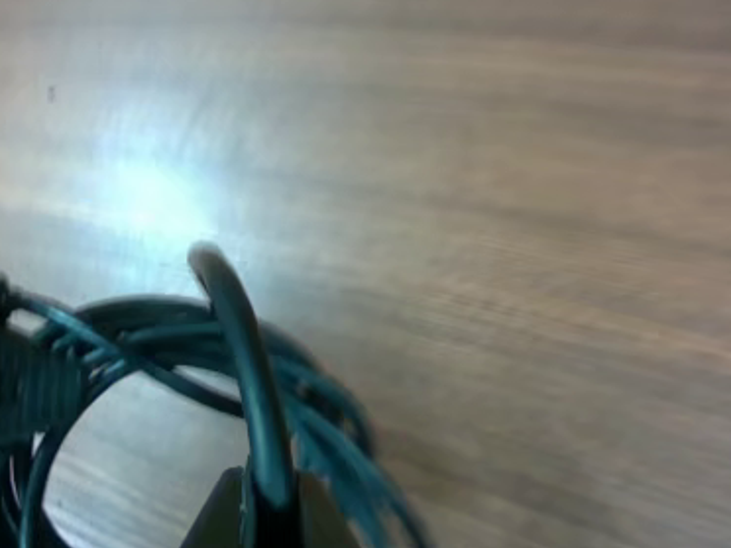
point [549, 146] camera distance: 33.8 cm
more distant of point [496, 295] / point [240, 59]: point [240, 59]
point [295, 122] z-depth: 37.2 cm
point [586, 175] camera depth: 33.1 cm
